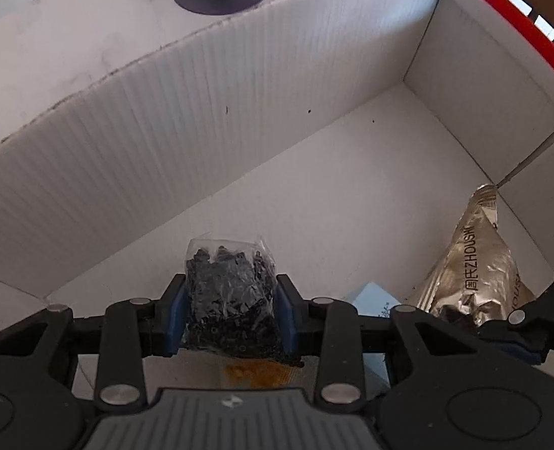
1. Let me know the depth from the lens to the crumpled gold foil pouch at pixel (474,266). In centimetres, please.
15.7 centimetres
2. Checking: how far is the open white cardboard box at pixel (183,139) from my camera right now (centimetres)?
14.7 centimetres
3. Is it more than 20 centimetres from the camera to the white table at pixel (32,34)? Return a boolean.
true
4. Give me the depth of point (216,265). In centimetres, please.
14.3 centimetres
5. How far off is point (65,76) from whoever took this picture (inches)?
9.0 inches
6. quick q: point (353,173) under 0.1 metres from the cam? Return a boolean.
false
